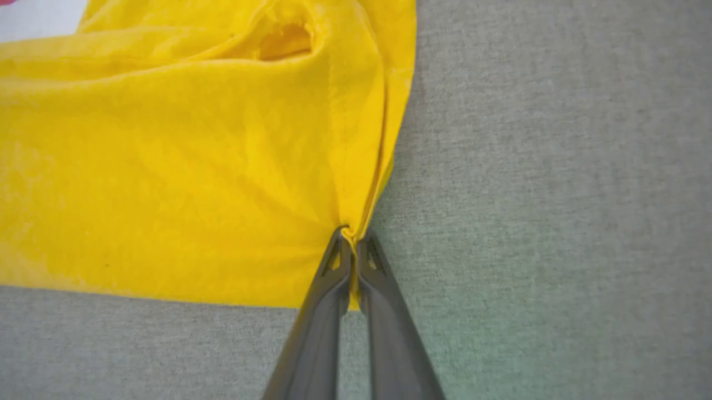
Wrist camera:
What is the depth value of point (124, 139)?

10.1 centimetres

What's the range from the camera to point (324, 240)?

9.4 centimetres

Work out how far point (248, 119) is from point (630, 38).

14.5 centimetres

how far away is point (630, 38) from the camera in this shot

9.7 centimetres

